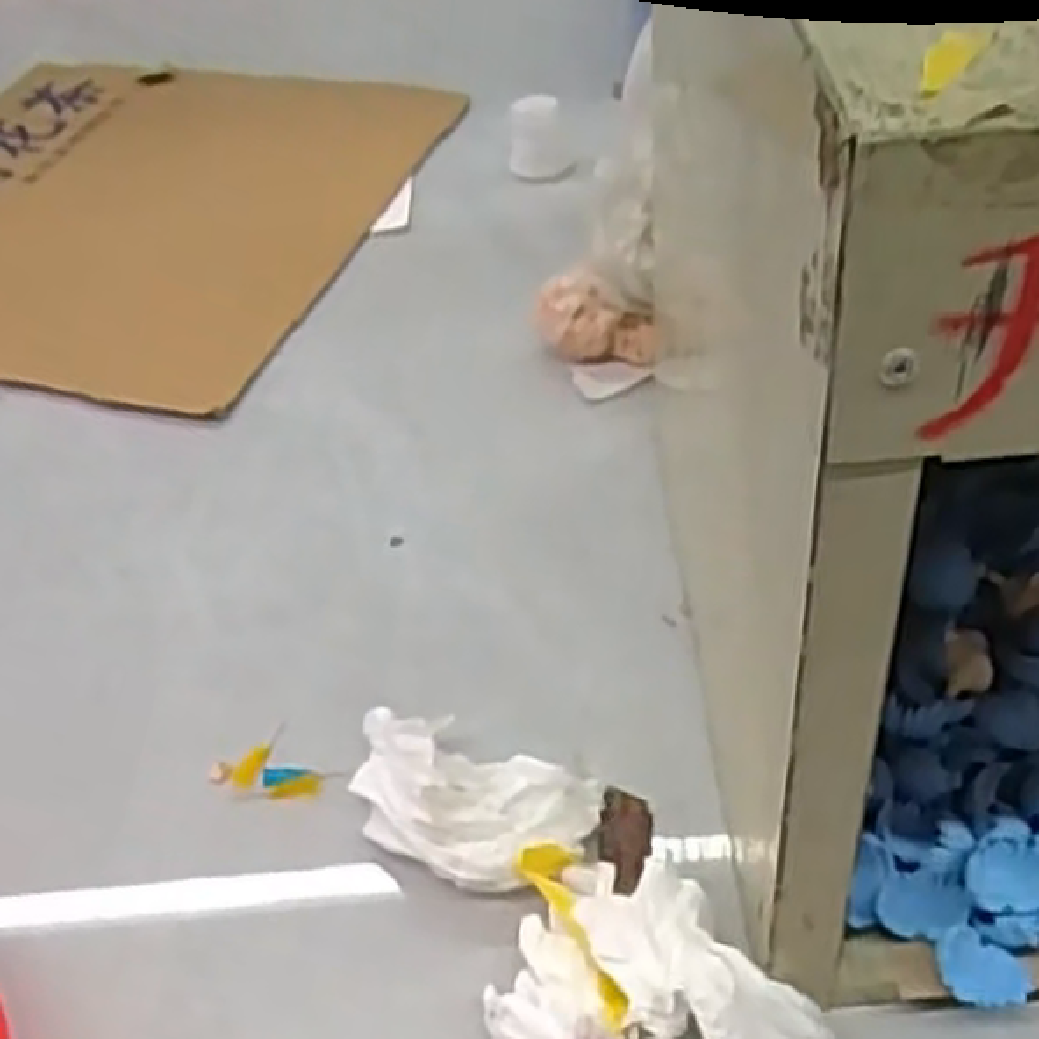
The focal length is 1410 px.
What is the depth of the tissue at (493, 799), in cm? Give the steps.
Endpoints: (362, 726), (594, 830)
Real span ≈ 8.4 cm
Span in pixels = √((594 − 362)² + (830 − 726)²) = 254 px
Distance = focal length × real span ÷ span in pixels = 1410 × 8.4 ÷ 254 = 46.6 cm
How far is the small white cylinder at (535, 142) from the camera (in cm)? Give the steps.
Endpoints: (539, 94), (539, 180)
Real span ≈ 4.9 cm
Span in pixels = 180 − 94 = 86 px
Distance = focal length × real span ÷ span in pixels = 1410 × 4.9 ÷ 86 = 80.3 cm
